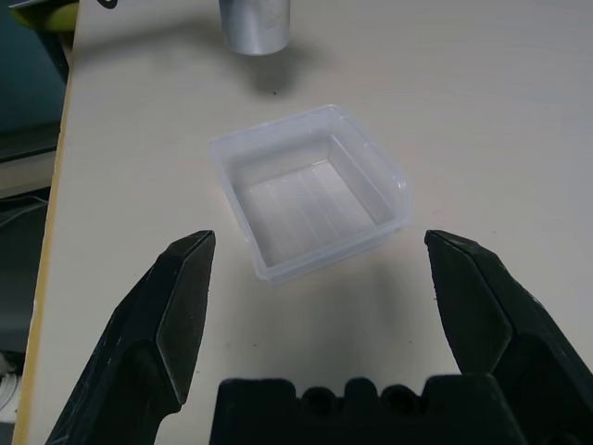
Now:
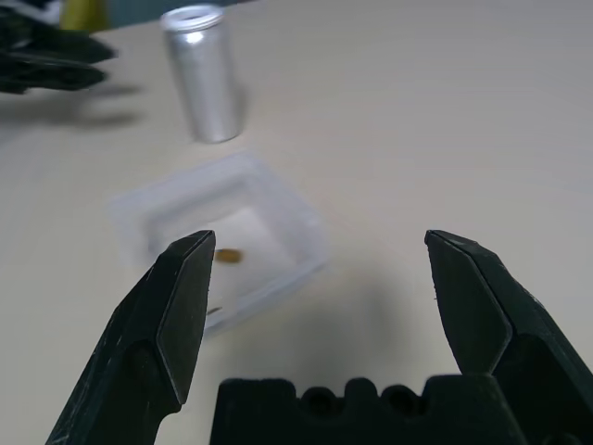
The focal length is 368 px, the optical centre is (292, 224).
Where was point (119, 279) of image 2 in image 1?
[206, 216]
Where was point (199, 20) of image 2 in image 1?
out of view
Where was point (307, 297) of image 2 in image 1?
[383, 256]
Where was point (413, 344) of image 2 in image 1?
hidden
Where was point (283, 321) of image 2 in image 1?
[358, 275]
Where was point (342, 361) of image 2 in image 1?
[413, 321]
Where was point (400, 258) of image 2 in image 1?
[483, 230]
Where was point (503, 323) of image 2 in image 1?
on the gripper
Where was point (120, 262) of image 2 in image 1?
[207, 201]
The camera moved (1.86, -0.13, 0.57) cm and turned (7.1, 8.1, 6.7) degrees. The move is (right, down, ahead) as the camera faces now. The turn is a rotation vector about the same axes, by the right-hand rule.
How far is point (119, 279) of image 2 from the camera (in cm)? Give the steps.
Same point in image 1: (206, 216)
Lens distortion: small
With the camera's turn undone = (206, 216) rotated by (-7.1, -8.1, -6.7) degrees = (150, 276)
Disparity in x = 150 - 119 = 31 px
Pixels from centre = 150 - 292 = -142 px
Depth = (focal length * move right - pixels from centre * move ahead) / disparity = (368 * 1.86 - (-142) * 0.57) / 31 = (684.48 - (-80.94)) / 31 = 765.42 / 31 = 24.7 cm
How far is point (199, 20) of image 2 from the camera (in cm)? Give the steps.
Same point in image 1: out of view, so can't triangulate
Depth by eye ~ 29.8 cm
